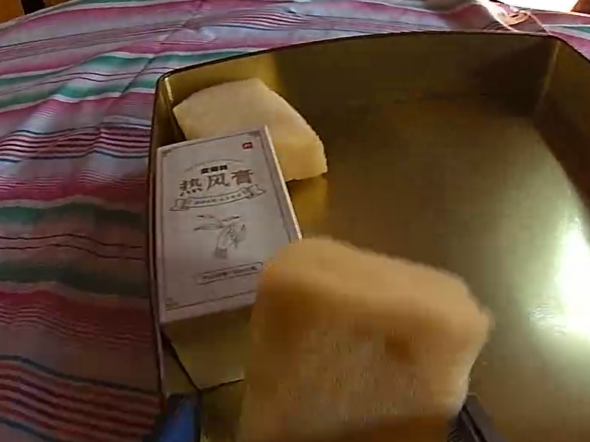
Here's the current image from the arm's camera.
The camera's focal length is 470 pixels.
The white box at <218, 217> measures 5.1 cm across.
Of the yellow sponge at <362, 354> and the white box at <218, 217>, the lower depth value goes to the yellow sponge.
